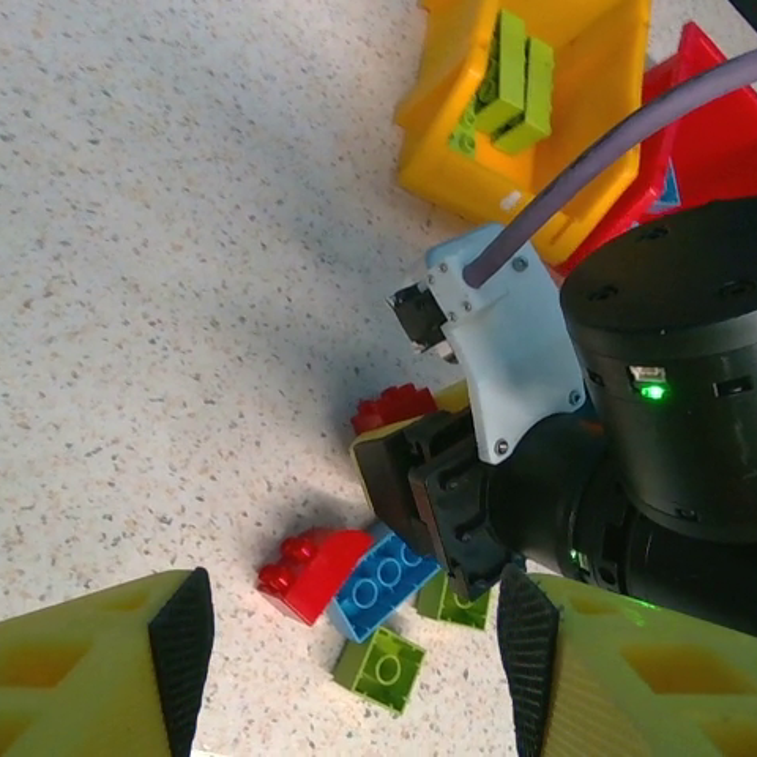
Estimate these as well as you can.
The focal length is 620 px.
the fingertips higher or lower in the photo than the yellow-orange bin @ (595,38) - lower
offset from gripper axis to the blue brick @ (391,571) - right 17 mm, down 148 mm
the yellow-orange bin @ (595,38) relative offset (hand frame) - right 147 mm, up 89 mm, forward 372 mm
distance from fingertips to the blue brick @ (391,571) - 216 mm
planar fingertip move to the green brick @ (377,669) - right 10 mm, down 178 mm
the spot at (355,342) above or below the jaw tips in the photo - above
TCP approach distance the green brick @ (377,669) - 125 mm
